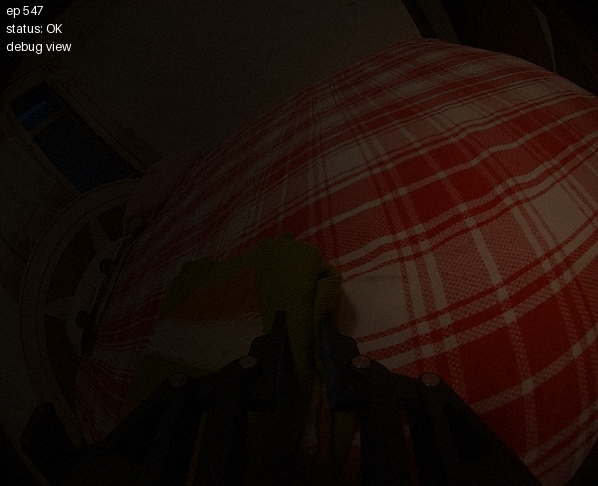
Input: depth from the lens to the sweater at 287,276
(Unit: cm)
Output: 11.7
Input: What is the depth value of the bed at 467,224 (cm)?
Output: 12.2
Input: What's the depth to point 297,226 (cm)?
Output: 21.4
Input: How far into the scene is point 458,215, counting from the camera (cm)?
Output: 13.0
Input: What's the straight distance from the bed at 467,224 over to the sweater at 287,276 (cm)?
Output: 12.1
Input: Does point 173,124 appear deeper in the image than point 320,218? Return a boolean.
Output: true
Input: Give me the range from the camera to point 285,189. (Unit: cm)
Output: 27.0
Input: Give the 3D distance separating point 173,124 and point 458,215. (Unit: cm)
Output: 193.0
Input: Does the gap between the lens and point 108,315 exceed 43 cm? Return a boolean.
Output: true
